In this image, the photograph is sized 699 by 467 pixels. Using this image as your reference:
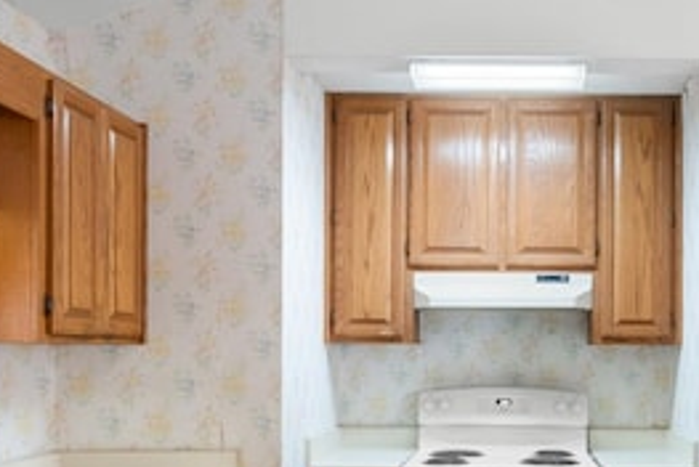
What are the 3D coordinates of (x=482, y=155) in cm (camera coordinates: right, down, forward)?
(55, -32, 370)

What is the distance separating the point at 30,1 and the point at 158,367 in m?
1.23

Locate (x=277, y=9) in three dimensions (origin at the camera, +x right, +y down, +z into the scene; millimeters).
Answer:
(-223, -758, 3294)

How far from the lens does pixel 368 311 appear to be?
12.2 feet

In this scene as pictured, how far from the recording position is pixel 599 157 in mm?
3618

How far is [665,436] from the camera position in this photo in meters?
3.70

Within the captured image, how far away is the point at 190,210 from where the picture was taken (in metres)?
3.26

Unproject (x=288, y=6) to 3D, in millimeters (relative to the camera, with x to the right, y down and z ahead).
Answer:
(-188, -768, 3293)

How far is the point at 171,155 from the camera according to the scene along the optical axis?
10.8 feet

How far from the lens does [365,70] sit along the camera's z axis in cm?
336

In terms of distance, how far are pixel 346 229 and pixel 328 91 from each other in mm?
558

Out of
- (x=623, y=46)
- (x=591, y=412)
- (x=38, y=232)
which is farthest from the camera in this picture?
(x=591, y=412)

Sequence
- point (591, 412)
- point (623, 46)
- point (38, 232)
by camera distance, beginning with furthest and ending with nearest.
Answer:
point (591, 412) > point (623, 46) > point (38, 232)

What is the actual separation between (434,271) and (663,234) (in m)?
0.95

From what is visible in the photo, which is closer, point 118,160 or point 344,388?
point 118,160

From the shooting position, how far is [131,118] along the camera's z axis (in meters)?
3.31

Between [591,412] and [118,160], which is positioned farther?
[591,412]

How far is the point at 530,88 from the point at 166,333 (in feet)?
5.30

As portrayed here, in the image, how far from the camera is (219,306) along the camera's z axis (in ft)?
10.5

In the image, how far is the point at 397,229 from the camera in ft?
12.2

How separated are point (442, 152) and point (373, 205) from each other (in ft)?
1.18

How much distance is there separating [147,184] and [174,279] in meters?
0.34
